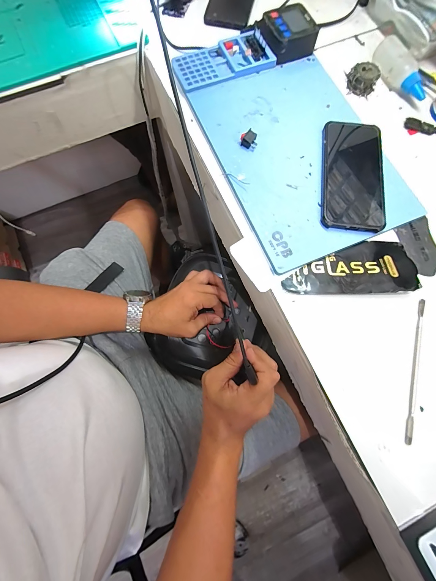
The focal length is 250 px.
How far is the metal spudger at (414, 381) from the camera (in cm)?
28.1
